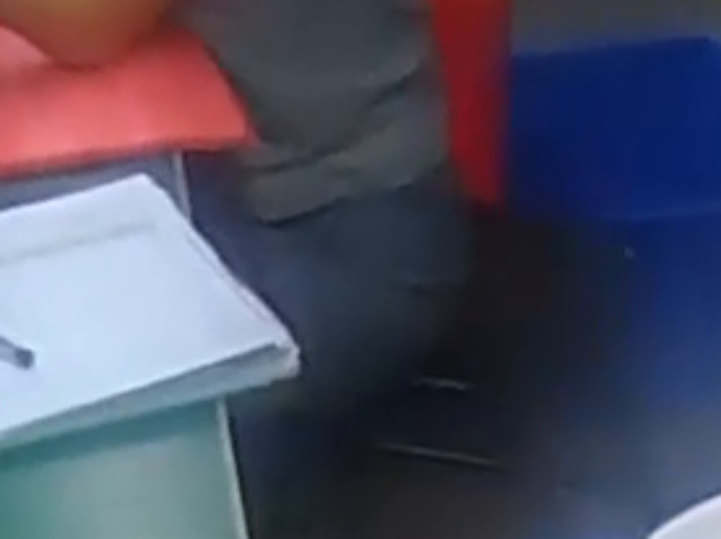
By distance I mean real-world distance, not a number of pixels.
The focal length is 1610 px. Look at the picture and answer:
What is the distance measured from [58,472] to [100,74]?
17.85 inches

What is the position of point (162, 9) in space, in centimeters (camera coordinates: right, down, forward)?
(-13.2, -17.4, 107.0)

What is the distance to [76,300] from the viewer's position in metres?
0.752

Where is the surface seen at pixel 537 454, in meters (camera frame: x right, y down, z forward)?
(0.167, 0.175, 1.546)

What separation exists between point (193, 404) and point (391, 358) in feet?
2.060

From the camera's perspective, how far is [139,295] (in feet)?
2.468

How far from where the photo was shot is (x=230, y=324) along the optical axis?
735mm

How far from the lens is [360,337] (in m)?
1.279

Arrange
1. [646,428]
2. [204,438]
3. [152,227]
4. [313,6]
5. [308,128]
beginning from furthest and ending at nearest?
[646,428], [308,128], [313,6], [152,227], [204,438]

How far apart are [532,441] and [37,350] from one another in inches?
34.36

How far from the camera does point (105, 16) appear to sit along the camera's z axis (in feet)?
3.535

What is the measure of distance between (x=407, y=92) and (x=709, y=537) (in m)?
0.857

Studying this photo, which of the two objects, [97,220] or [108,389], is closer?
[108,389]

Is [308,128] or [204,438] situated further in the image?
[308,128]

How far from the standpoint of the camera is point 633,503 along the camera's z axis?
1.651 metres

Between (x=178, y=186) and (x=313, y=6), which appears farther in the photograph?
(x=313, y=6)

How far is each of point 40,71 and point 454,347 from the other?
18.31 inches

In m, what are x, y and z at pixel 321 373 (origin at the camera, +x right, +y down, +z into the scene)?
(-0.031, 0.083, 1.290)

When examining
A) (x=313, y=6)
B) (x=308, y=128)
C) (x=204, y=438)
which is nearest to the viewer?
(x=204, y=438)

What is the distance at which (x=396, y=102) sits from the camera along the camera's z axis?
122.3cm

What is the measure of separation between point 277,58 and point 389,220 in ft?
0.517

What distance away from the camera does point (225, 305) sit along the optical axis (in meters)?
0.752

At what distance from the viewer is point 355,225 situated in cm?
118.4
